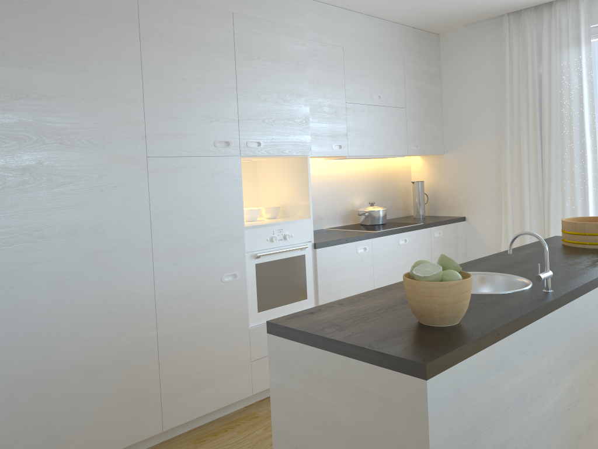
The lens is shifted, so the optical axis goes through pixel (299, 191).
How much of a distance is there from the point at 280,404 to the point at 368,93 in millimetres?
3047

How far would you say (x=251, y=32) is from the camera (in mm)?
3167

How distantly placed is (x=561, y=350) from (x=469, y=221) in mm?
3146

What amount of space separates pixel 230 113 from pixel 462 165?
2682 millimetres

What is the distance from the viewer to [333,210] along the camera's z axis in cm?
450

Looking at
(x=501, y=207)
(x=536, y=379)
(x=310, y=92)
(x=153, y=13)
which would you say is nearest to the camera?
(x=536, y=379)

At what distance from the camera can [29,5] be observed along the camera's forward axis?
7.57 ft

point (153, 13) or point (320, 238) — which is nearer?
point (153, 13)

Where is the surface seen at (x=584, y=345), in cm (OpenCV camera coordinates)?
(108, 58, 196)

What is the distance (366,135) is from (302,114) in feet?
3.04

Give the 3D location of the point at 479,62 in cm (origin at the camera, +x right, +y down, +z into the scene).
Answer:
(164, -118, 470)

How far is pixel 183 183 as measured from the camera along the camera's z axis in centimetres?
283

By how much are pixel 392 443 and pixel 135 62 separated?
2150mm

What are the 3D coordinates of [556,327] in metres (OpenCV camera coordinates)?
(0.88, 0.46, 1.78)

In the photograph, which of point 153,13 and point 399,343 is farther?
point 153,13

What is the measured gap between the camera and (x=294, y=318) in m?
1.68

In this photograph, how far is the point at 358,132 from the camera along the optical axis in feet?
13.6

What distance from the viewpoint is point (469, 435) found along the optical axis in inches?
54.0

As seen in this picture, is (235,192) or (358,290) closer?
(235,192)

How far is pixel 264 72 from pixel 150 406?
201 centimetres

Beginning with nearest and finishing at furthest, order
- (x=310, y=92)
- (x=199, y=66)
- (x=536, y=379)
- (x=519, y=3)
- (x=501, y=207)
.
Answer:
(x=536, y=379), (x=199, y=66), (x=310, y=92), (x=519, y=3), (x=501, y=207)

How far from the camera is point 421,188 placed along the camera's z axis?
16.4ft

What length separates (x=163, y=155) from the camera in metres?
2.75
